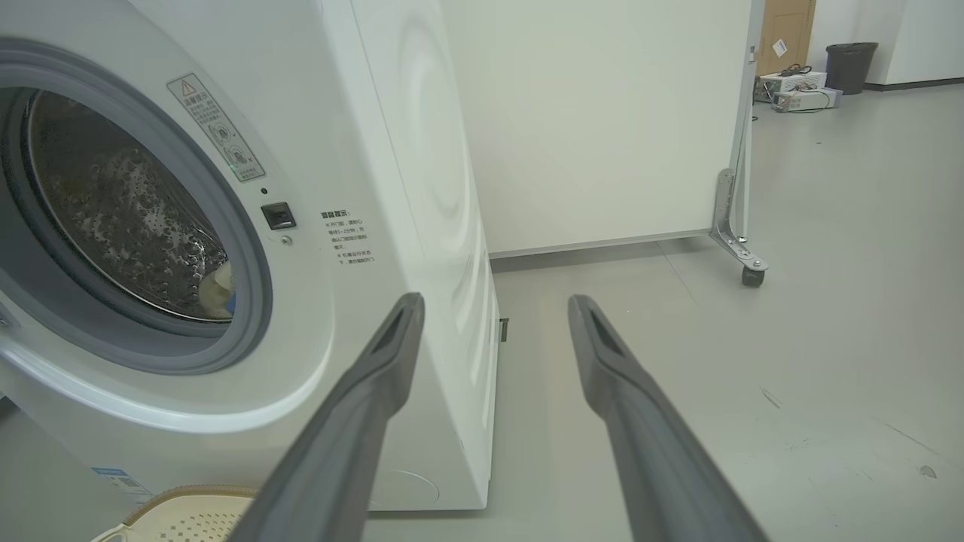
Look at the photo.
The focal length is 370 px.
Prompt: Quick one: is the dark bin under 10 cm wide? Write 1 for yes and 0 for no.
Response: 0

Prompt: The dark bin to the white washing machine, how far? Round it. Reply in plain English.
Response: It's about 331 cm.

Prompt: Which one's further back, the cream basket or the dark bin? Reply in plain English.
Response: The dark bin is deeper.

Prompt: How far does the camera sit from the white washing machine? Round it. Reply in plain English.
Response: The camera is 38 cm from the white washing machine.

